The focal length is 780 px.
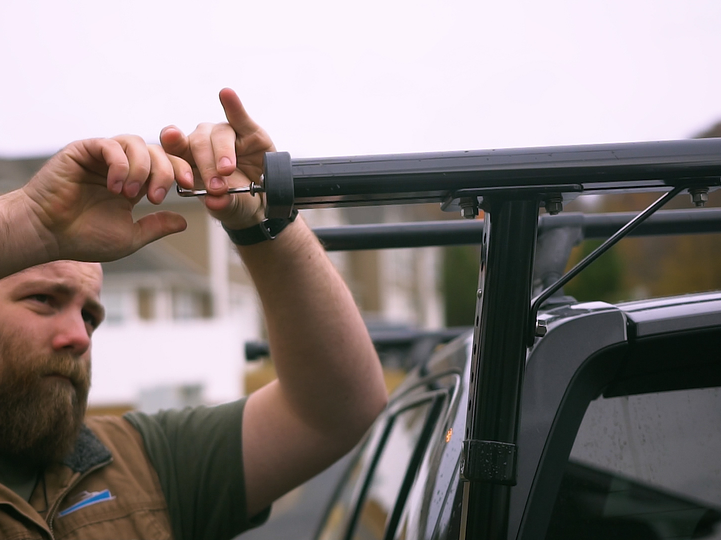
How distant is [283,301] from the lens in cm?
224

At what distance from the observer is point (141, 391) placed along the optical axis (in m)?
18.7

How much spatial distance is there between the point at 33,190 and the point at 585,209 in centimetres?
2687

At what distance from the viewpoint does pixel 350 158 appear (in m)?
1.22

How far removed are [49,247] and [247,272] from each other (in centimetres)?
74

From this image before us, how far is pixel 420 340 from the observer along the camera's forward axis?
4028 mm

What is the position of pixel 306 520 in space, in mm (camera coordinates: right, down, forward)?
(-582, 2699, 8410)

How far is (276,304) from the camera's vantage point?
7.39 feet

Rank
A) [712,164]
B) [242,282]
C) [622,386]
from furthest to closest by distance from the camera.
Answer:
[242,282]
[622,386]
[712,164]

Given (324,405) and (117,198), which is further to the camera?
(324,405)

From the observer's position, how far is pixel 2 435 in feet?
7.13

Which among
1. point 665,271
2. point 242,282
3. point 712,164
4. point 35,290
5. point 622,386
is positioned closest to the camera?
point 712,164

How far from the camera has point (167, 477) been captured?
2.51 meters

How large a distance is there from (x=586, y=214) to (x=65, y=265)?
59.9 inches

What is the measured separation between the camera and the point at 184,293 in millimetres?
33151

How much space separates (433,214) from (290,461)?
31.6 m

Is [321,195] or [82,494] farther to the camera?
[82,494]

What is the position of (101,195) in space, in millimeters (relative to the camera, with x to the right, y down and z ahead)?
(-547, -158, 1625)

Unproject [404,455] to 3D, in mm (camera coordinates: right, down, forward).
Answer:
(144, 606, 2569)

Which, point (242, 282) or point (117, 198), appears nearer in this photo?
point (117, 198)

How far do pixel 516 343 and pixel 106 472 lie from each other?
1.59 meters

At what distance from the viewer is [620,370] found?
1476 mm

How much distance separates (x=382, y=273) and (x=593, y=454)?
5040 cm
